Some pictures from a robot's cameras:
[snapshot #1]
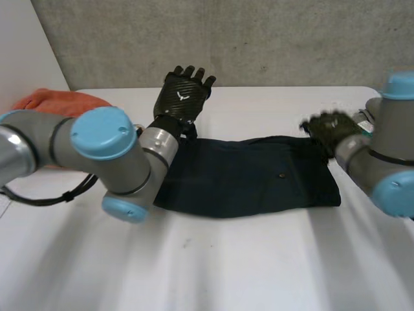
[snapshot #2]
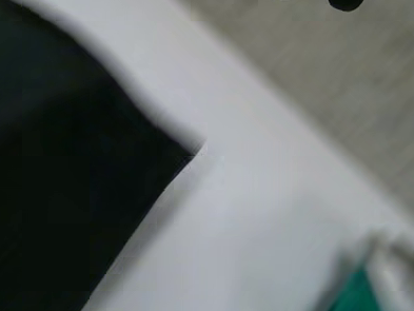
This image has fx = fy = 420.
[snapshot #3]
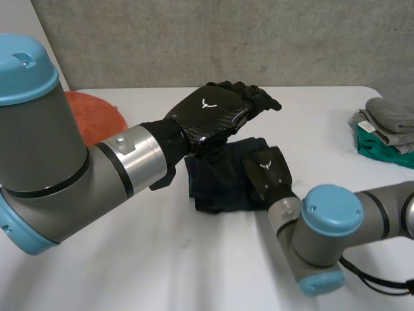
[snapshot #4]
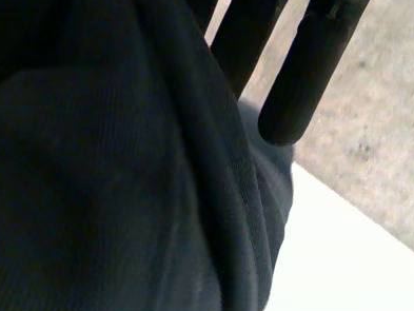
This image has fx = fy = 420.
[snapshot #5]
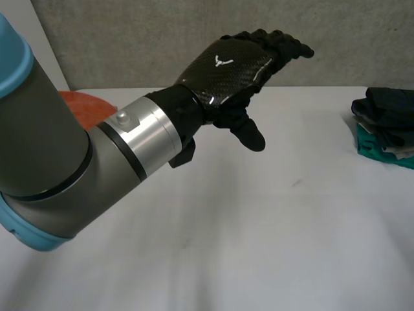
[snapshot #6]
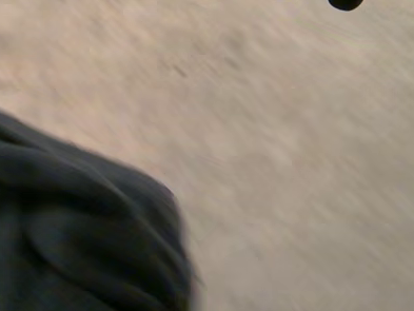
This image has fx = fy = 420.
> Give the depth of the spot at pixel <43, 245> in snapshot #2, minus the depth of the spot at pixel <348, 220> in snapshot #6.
-18.5 inches.
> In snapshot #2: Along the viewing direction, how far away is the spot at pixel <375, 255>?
About 12.6 inches.
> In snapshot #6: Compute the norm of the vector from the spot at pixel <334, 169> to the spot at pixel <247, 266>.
About 7.8 inches.
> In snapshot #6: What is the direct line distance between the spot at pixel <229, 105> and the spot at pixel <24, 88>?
About 11.4 inches.
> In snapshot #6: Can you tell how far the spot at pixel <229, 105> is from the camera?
About 23.5 inches.
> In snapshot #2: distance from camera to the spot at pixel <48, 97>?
About 9.2 inches.
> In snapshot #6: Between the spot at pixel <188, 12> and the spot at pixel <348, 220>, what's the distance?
About 15.4 inches.
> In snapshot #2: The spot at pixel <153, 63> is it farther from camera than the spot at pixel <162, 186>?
Yes.
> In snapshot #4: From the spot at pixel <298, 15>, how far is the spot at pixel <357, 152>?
About 8.5 inches.
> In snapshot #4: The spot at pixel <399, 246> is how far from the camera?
About 22.9 inches.
